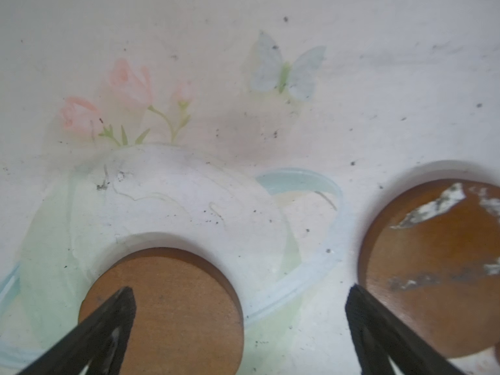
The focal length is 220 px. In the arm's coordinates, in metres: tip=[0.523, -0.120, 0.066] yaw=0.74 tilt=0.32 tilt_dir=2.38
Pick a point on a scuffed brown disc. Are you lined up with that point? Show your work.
Scuffed brown disc: pixel (454, 272)
Where the gripper would land: (245, 243)
Offset right in the image ≈ 0.134 m
Offset up in the image ≈ -0.015 m
Image right, in the arm's axes = (cos(yaw), sin(yaw)) = (cos(0.74), sin(0.74)) = (0.738, 0.674)
Image up, in the arm's axes = (-sin(yaw), cos(yaw)) = (-0.674, 0.738)
Move = offset right · image right + offset up · image up = 0.134 · (0.738, 0.674) + (-0.015) · (-0.674, 0.738) = (0.109, 0.079) m
New position = tip + move = (0.523, -0.120) + (0.109, 0.079) = (0.632, -0.041) m
Length of the move = √(0.109² + 0.079²) = 0.135 m
Lined up (within 0.02 m)? 0.135 ≥ 0.02, so no
